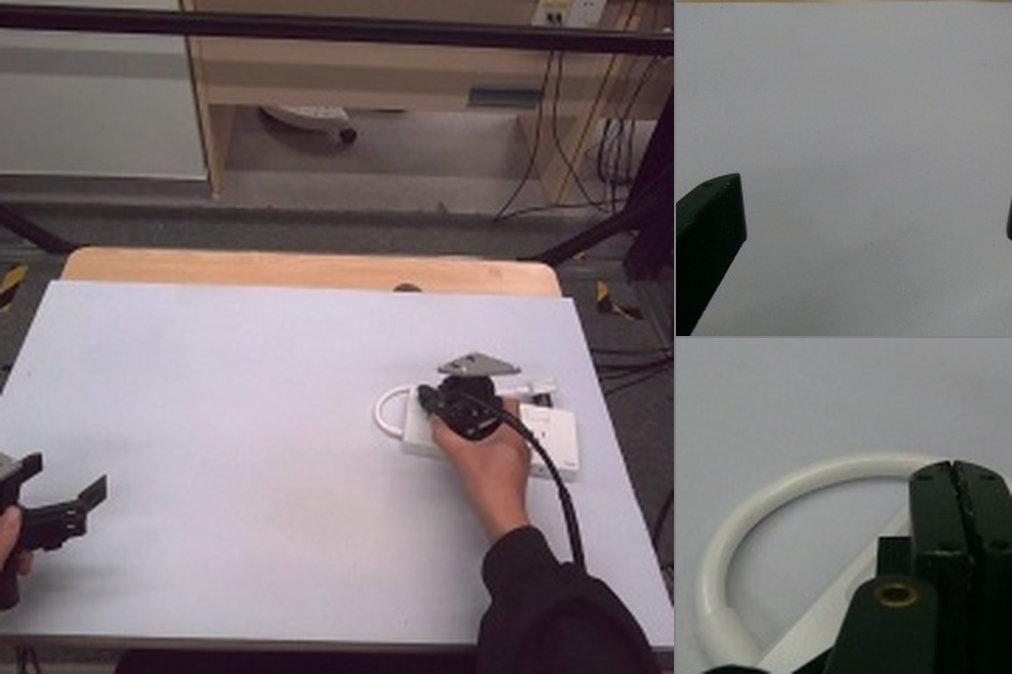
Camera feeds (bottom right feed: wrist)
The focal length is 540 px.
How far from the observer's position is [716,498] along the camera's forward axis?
0.508 feet

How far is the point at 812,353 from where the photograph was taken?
0.182 m

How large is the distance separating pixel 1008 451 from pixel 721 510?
8.3 cm

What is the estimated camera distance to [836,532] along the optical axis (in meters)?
0.145

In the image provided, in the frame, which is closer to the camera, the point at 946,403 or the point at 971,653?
the point at 971,653

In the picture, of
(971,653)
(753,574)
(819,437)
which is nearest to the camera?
(971,653)

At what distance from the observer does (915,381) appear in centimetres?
17.1

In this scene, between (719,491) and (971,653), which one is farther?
(719,491)

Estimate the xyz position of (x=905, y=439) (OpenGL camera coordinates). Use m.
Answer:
(0.019, 0.020, -0.158)

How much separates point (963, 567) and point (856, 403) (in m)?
0.102

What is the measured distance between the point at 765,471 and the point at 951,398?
0.062 meters

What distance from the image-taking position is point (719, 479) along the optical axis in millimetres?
158

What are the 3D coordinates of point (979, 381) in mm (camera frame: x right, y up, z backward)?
(44, 41, -168)

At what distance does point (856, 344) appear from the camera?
183 mm

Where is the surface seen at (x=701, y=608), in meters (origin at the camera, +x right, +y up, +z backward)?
(-0.034, -0.025, -0.135)

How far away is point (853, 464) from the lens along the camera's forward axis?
151 mm

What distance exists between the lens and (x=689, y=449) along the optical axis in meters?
0.166

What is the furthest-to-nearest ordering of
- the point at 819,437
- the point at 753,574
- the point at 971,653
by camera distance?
the point at 819,437 > the point at 753,574 > the point at 971,653

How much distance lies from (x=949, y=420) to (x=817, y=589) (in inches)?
2.57

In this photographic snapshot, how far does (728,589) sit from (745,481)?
0.108 ft

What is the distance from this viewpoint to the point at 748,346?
0.188 metres
